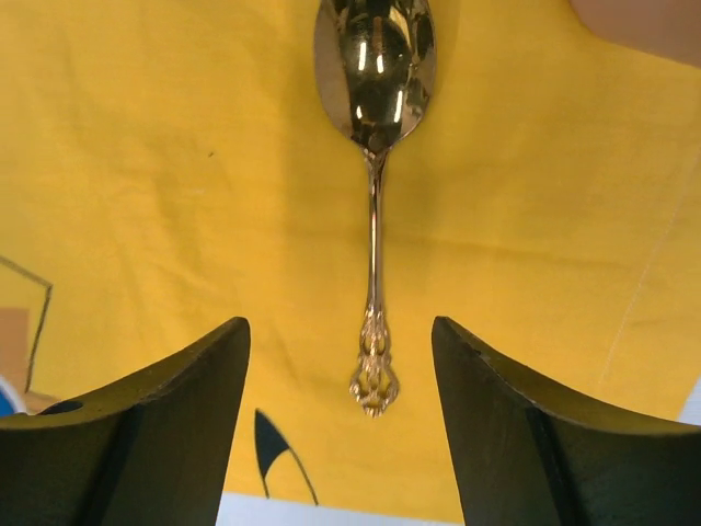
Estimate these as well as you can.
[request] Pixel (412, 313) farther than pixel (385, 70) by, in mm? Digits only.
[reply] 58
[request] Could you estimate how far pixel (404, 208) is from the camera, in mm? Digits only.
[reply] 182
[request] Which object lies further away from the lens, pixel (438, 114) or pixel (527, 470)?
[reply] pixel (438, 114)
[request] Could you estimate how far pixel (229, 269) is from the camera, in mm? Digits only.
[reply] 205
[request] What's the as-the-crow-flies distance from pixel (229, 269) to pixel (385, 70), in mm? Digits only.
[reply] 114
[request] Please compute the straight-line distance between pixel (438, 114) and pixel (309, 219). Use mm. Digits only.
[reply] 69
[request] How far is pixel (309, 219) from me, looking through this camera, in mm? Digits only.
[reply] 189
